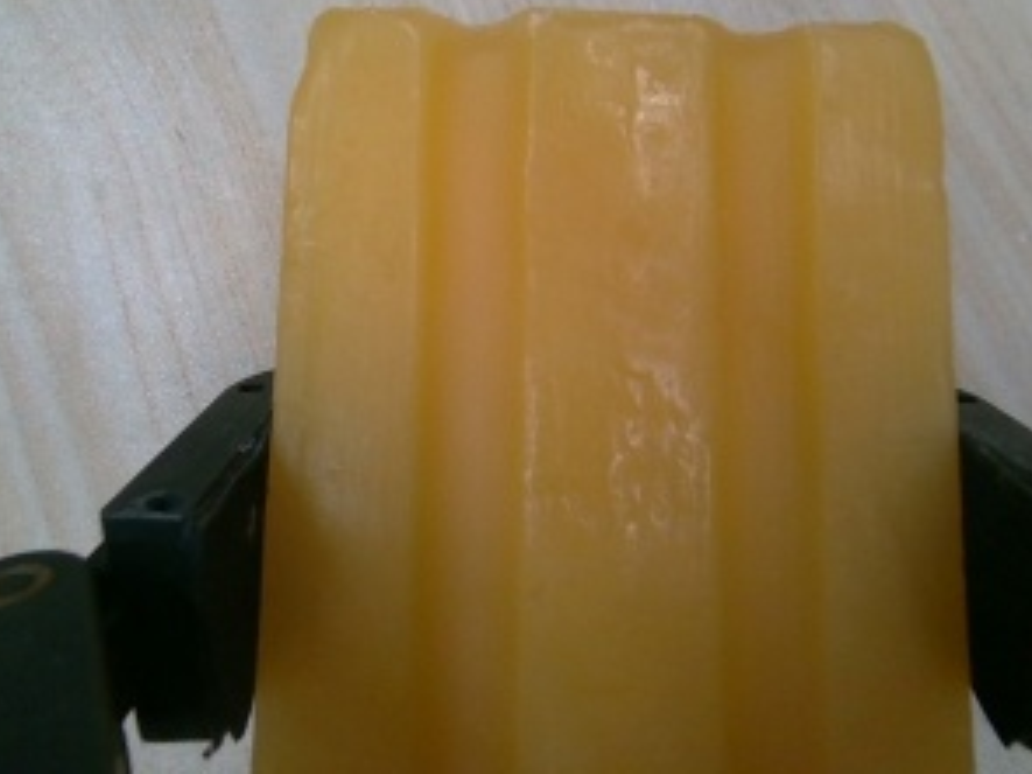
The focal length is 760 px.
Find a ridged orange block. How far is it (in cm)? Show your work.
Pixel: (613, 513)
Endpoints: (278, 392), (953, 392)
Size in the image = 953 - 278 = 675 px
True size: about 6.6 cm
Depth = focal length * true size / size in the image = 760 * 6.6 / 675 = 7.4 cm
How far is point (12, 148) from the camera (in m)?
0.111
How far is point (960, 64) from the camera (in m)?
0.114
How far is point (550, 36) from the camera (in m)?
0.074
